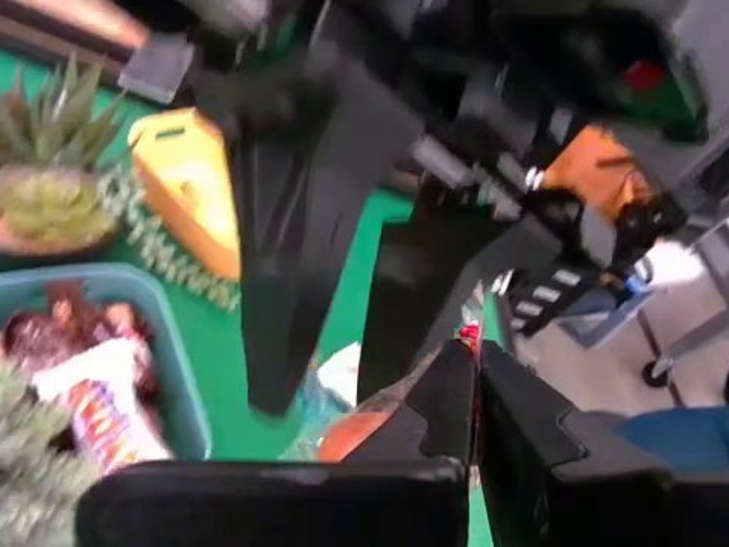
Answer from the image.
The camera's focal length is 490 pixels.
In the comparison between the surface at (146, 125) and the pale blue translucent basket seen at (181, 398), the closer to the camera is the pale blue translucent basket seen at (181, 398).
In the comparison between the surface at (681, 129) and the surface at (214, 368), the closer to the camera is the surface at (681, 129).
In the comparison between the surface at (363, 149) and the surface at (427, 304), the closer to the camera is the surface at (363, 149).
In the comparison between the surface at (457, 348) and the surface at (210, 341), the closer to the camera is the surface at (457, 348).
